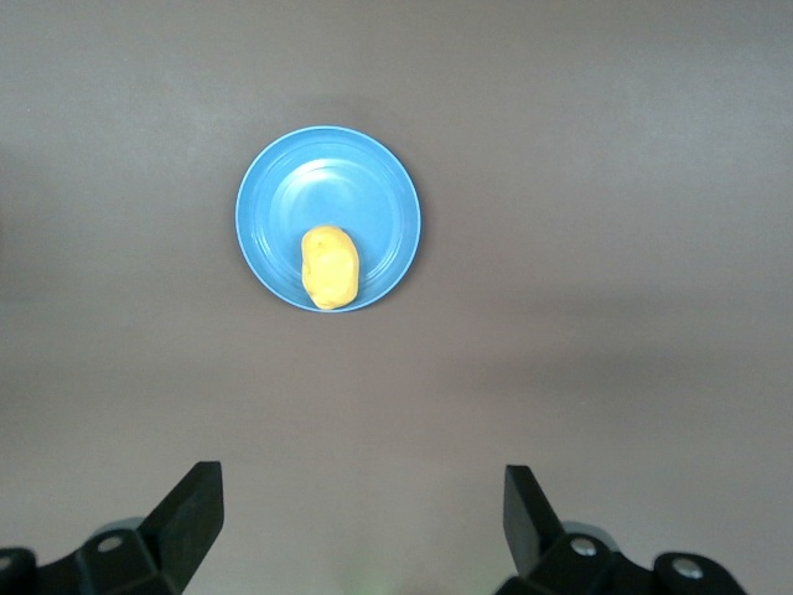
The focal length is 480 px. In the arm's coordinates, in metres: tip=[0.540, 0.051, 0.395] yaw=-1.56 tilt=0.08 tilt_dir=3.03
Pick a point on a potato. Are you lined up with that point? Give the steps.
Potato: pixel (331, 263)
Where the gripper would land: (390, 286)
Gap right in the image ≈ -0.060 m
Gap up in the image ≈ 0.030 m
Image right, in the arm's axes = (cos(yaw), sin(yaw)) = (cos(-1.56), sin(-1.56)) = (0.011, -1.000)
Image up, in the arm's axes = (-sin(yaw), cos(yaw)) = (1.000, 0.011)
Move = gap right × image right + gap up × image up = -0.060 × (0.011, -1.000) + 0.030 × (1.000, 0.011) = (0.029, 0.060) m
Goal = tip + move = (0.540, 0.051) + (0.029, 0.060) = (0.569, 0.111) m
Length of the move = √(0.029² + 0.060²) = 0.067 m
Lined up (within 0.02 m)? 0.067 ≥ 0.02, so no
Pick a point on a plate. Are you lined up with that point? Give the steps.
Plate: pixel (324, 174)
Where the gripper would land: (390, 286)
Gap right in the image ≈ -0.072 m
Gap up in the image ≈ 0.122 m
Image right, in the arm's axes = (cos(yaw), sin(yaw)) = (cos(-1.56), sin(-1.56)) = (0.011, -1.000)
Image up, in the arm's axes = (-sin(yaw), cos(yaw)) = (1.000, 0.011)
Move = gap right × image right + gap up × image up = -0.072 × (0.011, -1.000) + 0.122 × (1.000, 0.011) = (0.121, 0.073) m
Goal = tip + move = (0.540, 0.051) + (0.121, 0.073) = (0.661, 0.124) m
Length of the move = √(0.121² + 0.073²) = 0.141 m
Lined up (within 0.02 m)? 0.141 ≥ 0.02, so no
